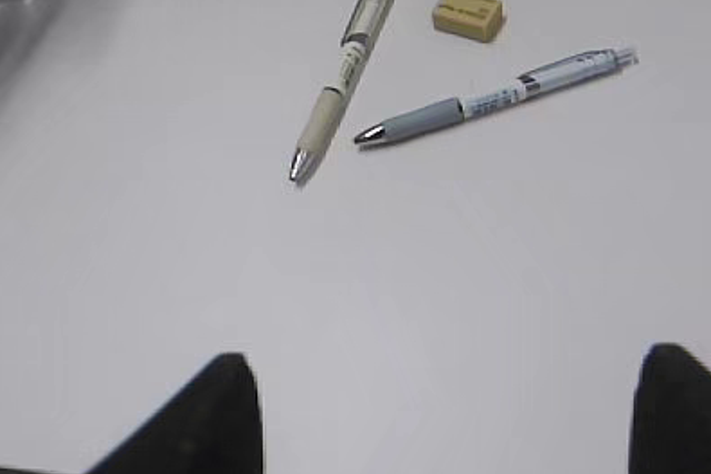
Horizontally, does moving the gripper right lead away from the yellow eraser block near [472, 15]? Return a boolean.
False
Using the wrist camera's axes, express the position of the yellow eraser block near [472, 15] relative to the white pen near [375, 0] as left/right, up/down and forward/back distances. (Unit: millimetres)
51 millimetres right, 12 millimetres down, 18 millimetres back.
